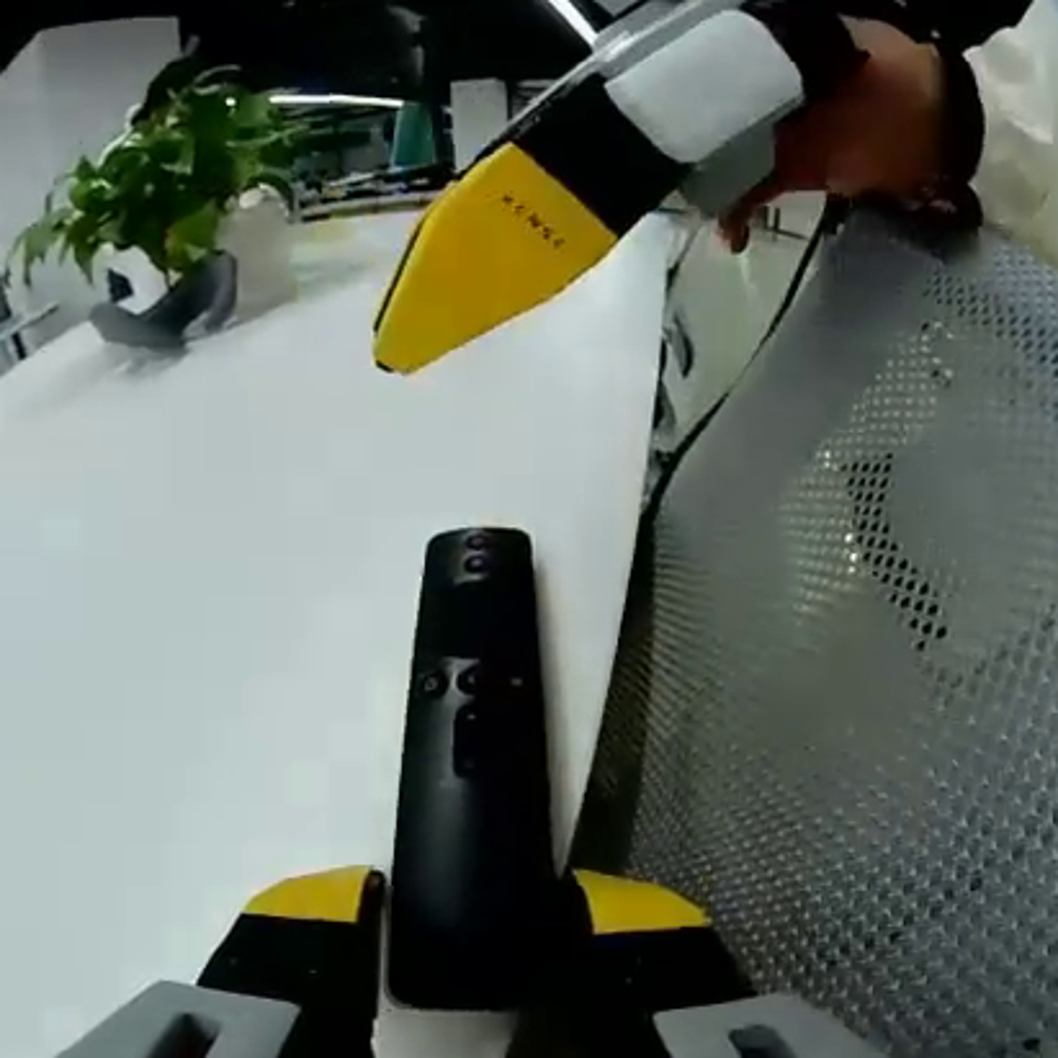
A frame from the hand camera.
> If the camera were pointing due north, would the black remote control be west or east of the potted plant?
East
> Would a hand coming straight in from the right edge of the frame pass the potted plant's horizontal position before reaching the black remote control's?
No
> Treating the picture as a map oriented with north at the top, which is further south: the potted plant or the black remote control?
The black remote control
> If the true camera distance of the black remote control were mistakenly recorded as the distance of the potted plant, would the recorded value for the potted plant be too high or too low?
Too low
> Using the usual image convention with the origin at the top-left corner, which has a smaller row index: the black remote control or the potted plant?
The potted plant
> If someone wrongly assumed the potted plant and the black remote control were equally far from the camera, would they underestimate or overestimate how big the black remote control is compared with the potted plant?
Overestimate
